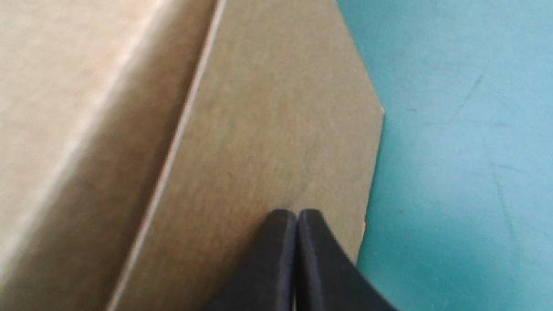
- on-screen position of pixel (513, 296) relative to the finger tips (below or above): below
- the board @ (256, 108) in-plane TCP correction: left by 0.4in; up by 1.6in
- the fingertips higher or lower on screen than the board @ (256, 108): lower
